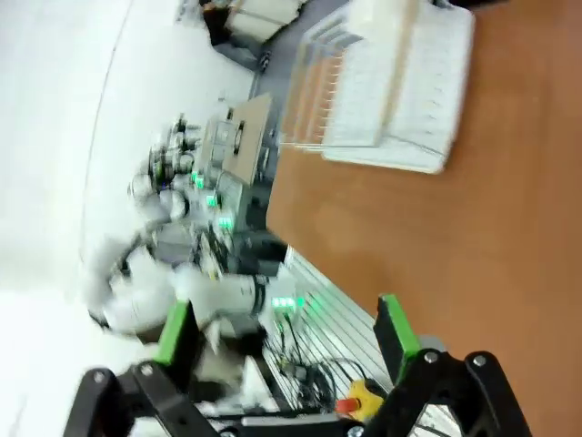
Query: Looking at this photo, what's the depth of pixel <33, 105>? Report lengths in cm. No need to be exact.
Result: 282cm, roughly.
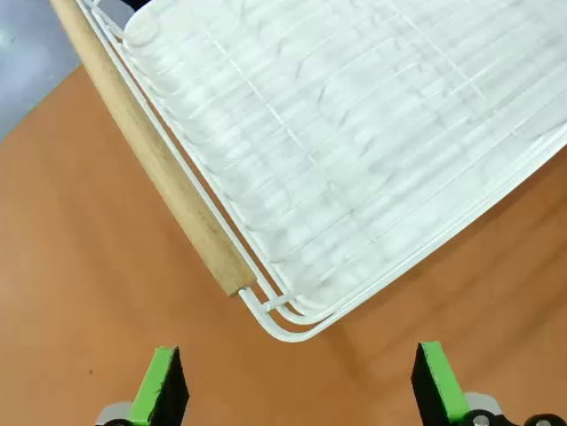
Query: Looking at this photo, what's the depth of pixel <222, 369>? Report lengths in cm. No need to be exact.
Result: 29cm, roughly.
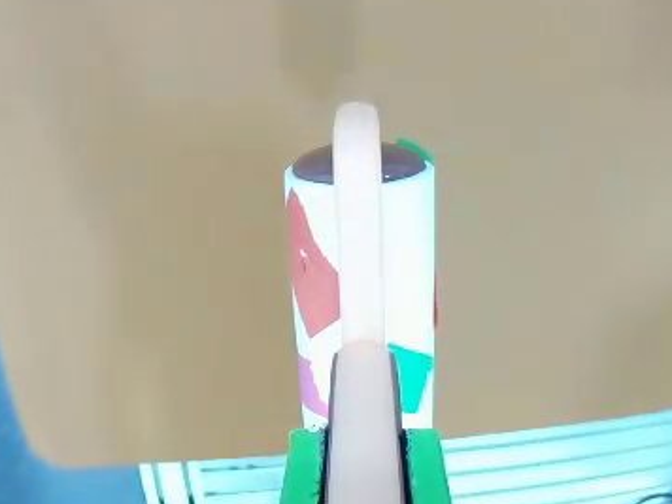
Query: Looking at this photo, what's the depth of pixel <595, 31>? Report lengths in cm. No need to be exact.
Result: 43cm, roughly.
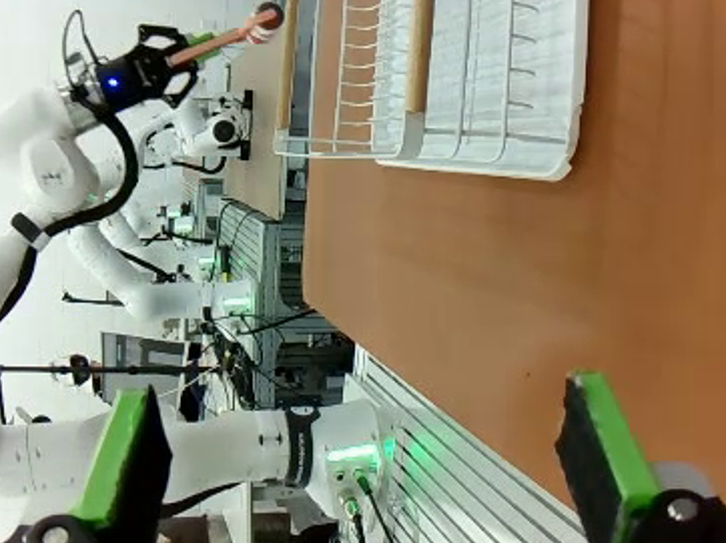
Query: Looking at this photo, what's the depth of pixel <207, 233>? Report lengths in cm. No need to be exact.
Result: 322cm, roughly.
